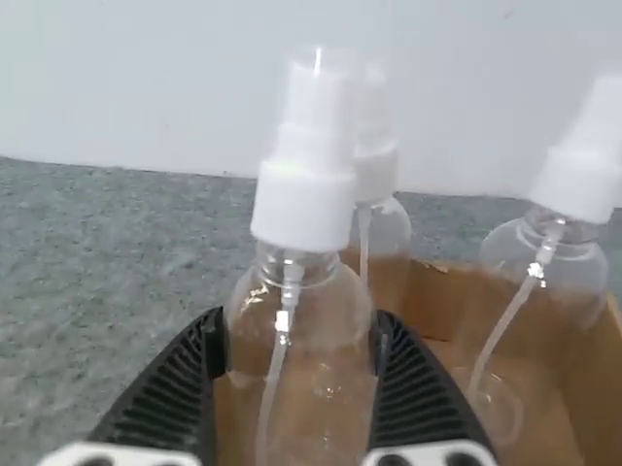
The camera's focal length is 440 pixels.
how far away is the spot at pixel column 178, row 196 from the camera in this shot About 35.4 cm.
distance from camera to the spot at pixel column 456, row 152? About 35.1 cm.
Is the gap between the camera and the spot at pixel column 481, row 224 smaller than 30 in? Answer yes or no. Yes.
